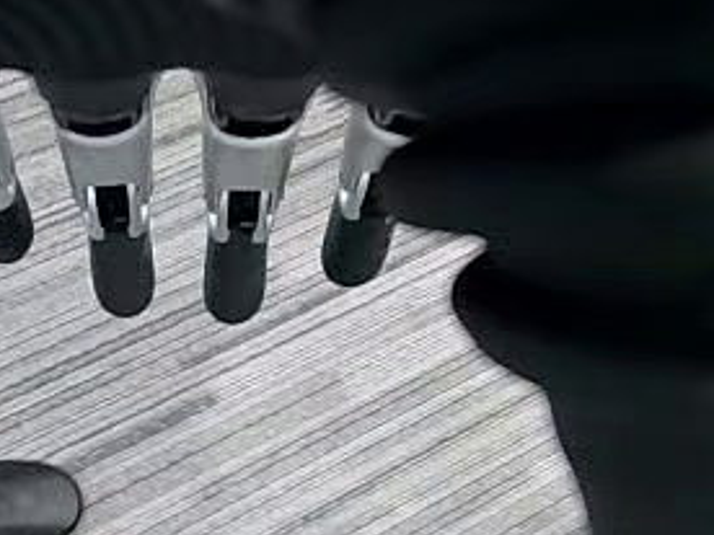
Operator: Need the closer of the spot at (169,345) and the spot at (252,215) to the camera.
Robot: spot at (252,215)
Operator: Could you figure out which of the spot at (536,205) and the spot at (417,342) is farther away?
Robot: spot at (417,342)
Operator: I'd like the distance from the camera to the spot at (16,355). In inches, please. A rough figure will do. Number only.
Robot: 20
Operator: Need depth of the spot at (671,471) from the camera. In inches, please. A rough figure will do. Number only.
Robot: 3
Operator: is the camera less than 1 inch away from the spot at (534,244)
Return a boolean.
Robot: False
